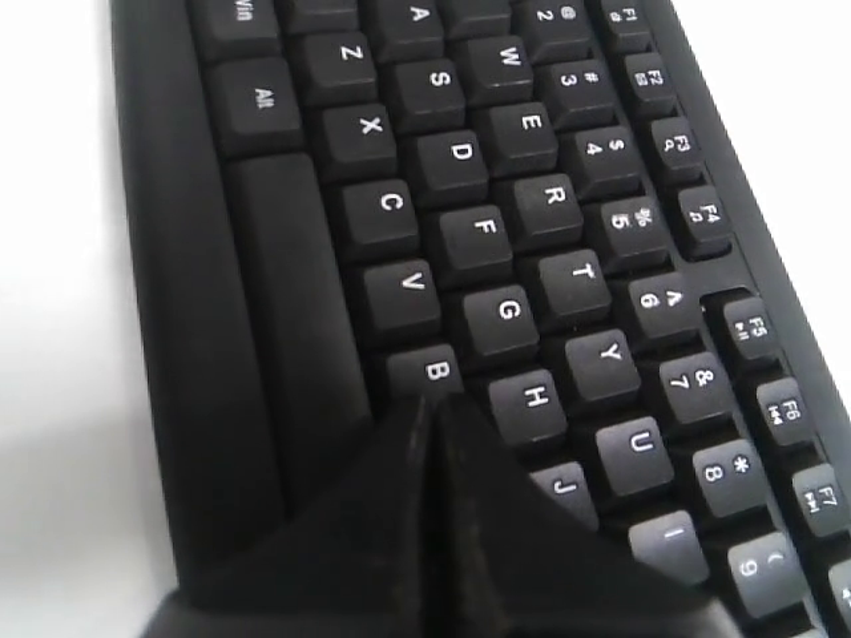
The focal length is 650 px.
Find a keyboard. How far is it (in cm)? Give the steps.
Pixel: (394, 200)
Edges: (141, 319), (805, 319)
Size in the image = 805 - 141 = 664 px
Physical size: about 15.0 cm
Depth = focal length * physical size / size in the image = 650 * 15.0 / 664 = 14.7 cm
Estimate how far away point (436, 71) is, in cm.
15.5
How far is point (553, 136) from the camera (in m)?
0.156
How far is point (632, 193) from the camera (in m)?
0.159
